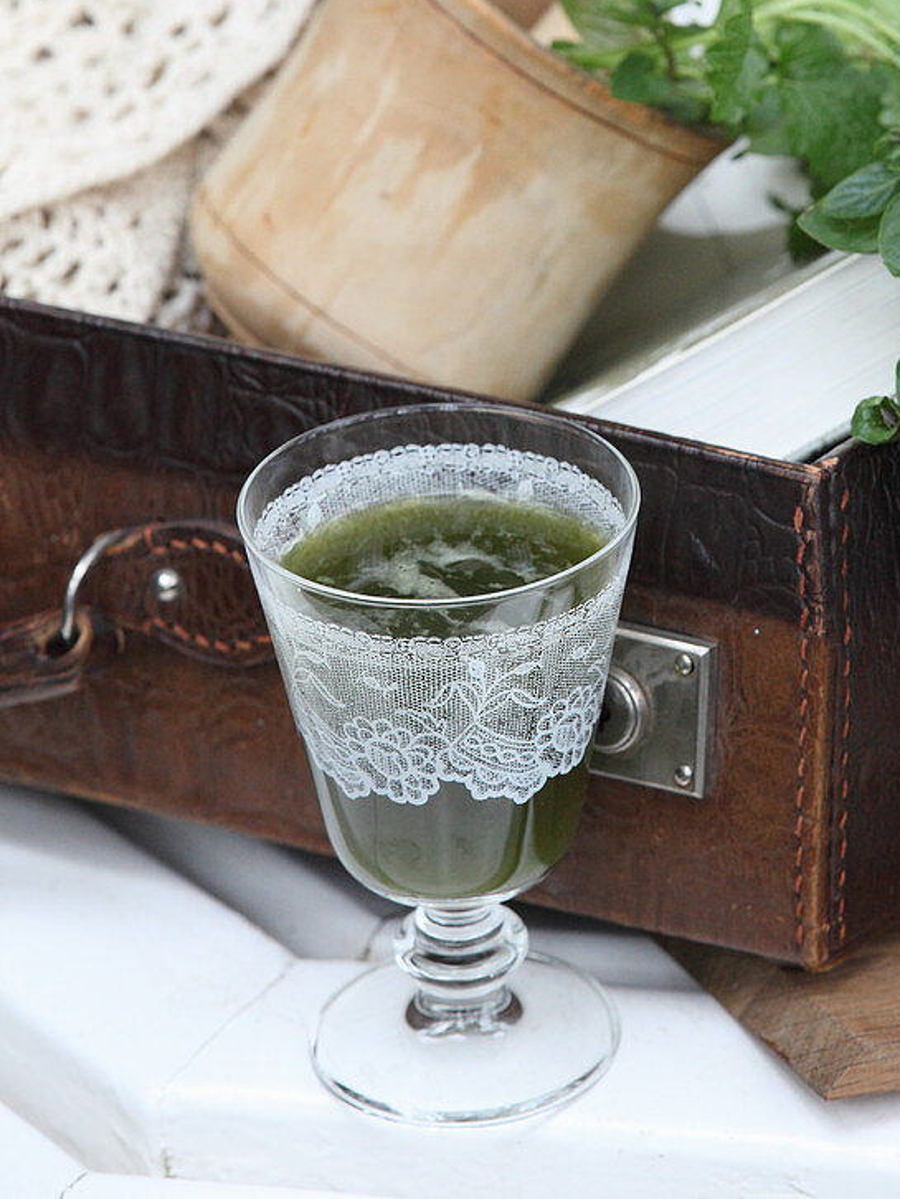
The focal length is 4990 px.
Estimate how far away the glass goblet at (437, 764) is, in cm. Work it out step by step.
Edges: (433, 402), (433, 1126)
Real span ≈ 15.7 cm
Apparent span = 1126 - 402 = 724 px
Depth = focal length · real span / apparent span = 4990 · 15.7 / 724 = 108.2 cm
